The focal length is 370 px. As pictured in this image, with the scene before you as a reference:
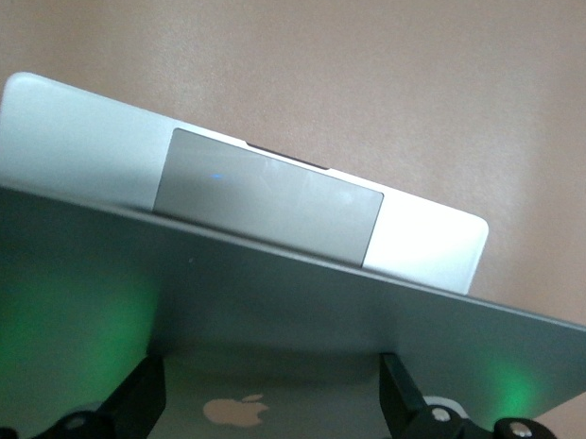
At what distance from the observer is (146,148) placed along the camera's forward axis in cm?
20.8

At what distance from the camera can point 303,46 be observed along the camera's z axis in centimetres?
22.3

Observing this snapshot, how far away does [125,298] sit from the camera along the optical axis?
12.4 centimetres

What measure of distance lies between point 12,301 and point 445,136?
0.817 feet

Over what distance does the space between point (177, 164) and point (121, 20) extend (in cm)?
8.4

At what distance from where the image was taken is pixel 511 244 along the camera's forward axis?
0.27 metres

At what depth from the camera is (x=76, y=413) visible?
10.6 centimetres

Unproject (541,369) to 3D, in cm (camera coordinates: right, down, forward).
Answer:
(11.2, 6.8, 16.2)

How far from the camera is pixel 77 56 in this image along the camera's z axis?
0.660 feet

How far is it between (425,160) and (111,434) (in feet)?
0.74

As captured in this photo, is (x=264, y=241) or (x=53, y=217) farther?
(x=264, y=241)

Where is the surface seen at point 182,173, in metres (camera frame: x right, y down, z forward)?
(-0.064, -0.027, 0.213)

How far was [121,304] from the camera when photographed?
12.5 cm

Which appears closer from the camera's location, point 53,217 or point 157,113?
point 53,217

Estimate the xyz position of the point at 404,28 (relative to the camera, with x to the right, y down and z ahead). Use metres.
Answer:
(0.071, -0.122, 0.234)

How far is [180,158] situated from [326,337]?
0.438 feet

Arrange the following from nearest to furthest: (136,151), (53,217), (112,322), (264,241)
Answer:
1. (53,217)
2. (112,322)
3. (136,151)
4. (264,241)

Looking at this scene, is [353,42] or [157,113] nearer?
[157,113]

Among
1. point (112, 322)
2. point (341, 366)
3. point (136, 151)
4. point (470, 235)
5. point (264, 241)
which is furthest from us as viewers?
point (470, 235)

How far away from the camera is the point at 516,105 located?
0.26m

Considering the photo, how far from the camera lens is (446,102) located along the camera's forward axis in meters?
0.25

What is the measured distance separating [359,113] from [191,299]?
16.5cm

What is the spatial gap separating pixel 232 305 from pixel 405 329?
0.07m
